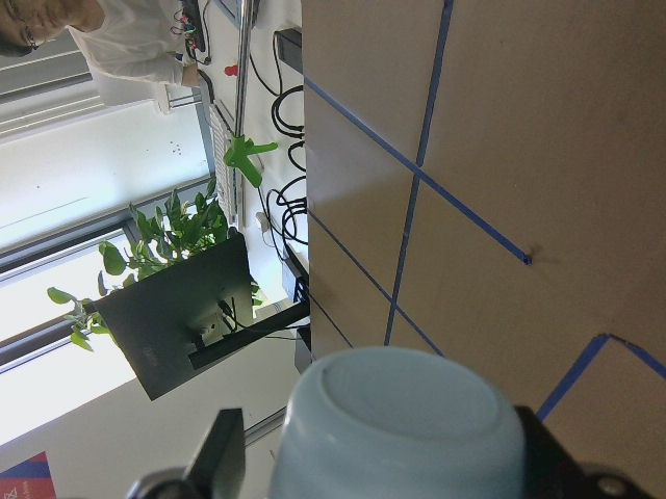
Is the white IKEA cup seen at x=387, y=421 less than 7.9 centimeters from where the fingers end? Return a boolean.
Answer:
true
